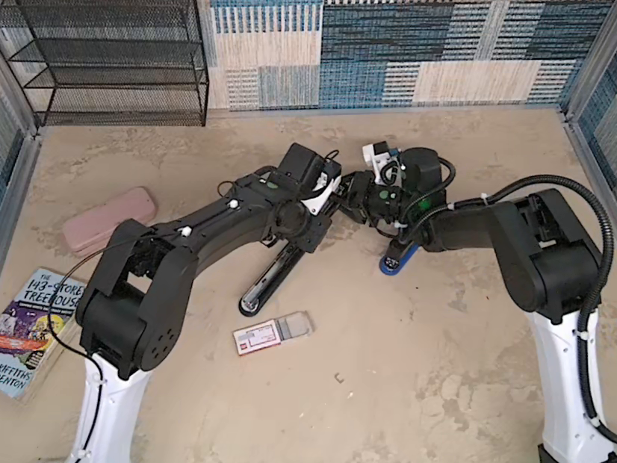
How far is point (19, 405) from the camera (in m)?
0.83
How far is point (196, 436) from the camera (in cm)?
82.1
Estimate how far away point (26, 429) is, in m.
0.83
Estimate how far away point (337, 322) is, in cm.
93.1
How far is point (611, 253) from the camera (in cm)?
57.9
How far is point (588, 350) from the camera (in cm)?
63.3
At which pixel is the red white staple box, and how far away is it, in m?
(261, 335), 0.905 m
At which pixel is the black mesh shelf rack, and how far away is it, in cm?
(91, 41), 112.5 cm
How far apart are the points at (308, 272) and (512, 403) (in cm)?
37.2
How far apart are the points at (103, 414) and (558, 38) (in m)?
1.08
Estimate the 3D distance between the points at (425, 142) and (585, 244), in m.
0.59
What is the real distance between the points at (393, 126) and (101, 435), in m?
0.85
